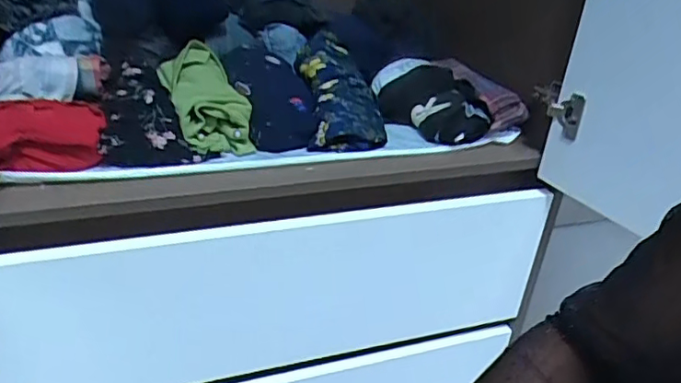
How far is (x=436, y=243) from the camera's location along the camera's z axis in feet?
2.644

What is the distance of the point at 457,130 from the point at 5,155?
0.558m

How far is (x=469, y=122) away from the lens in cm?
80.2

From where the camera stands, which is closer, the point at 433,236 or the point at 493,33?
the point at 433,236

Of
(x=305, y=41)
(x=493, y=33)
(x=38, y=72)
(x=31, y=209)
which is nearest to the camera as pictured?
(x=31, y=209)

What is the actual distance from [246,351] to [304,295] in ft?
0.372

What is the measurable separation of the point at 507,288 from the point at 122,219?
58.2 cm

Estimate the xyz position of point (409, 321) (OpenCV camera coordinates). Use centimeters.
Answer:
(10.5, 19.7, 87.1)

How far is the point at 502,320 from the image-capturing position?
948 mm

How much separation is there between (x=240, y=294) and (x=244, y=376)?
157 millimetres

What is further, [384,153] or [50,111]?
[384,153]

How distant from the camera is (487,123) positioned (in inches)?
32.18

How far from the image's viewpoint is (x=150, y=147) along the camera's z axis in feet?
2.229

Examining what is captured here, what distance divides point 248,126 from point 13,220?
11.41 inches

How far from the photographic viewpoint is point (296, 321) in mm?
786

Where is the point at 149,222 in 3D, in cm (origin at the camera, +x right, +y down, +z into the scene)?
(-21.8, 3.5, 65.7)

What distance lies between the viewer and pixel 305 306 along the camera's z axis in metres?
0.776

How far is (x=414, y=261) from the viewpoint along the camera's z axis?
2.657ft

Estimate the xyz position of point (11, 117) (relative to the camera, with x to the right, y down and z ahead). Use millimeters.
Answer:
(-355, -80, 620)

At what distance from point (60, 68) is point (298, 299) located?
427 mm

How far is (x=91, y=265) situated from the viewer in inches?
24.91

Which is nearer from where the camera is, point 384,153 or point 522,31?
point 384,153

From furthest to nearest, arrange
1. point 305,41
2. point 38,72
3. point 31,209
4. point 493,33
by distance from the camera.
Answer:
point 493,33 > point 305,41 > point 38,72 > point 31,209
